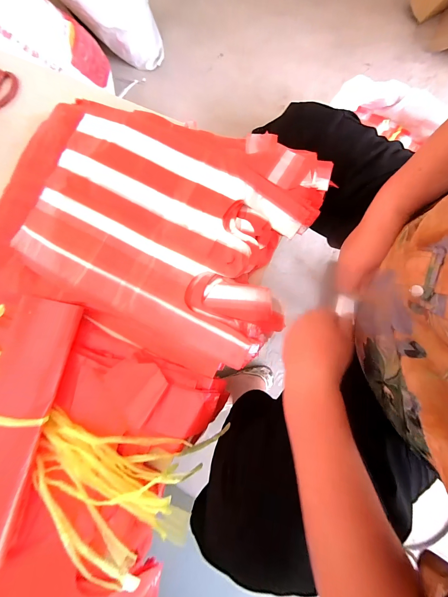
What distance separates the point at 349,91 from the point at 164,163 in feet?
2.051

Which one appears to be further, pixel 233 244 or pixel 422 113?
pixel 422 113

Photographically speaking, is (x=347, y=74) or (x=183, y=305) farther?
(x=347, y=74)

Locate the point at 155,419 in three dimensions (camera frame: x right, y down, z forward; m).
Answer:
(-0.097, 0.173, 0.432)

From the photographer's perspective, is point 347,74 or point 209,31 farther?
point 209,31

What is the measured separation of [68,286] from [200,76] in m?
0.996

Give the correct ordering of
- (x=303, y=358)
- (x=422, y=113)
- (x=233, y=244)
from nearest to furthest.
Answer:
(x=303, y=358), (x=233, y=244), (x=422, y=113)

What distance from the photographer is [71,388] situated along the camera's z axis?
17.78 inches

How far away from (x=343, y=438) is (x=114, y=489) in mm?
324

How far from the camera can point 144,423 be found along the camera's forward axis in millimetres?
431

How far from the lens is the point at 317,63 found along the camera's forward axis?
0.904 m

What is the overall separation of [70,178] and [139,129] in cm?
14.8

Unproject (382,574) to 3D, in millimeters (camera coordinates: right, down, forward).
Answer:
(130, 216, 227)

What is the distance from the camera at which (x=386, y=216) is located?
29.3 cm

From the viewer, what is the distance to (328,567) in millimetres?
245

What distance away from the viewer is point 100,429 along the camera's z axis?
17.09 inches

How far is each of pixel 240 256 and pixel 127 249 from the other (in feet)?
0.628

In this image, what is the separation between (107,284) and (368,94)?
2.811 ft

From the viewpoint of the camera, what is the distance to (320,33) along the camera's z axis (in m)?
0.911

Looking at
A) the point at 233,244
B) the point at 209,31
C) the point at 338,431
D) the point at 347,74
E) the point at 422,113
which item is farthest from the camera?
the point at 209,31

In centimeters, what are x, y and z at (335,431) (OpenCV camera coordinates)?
(11.4, 12.8, 26.7)

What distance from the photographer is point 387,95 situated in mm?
609

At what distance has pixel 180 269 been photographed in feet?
1.398
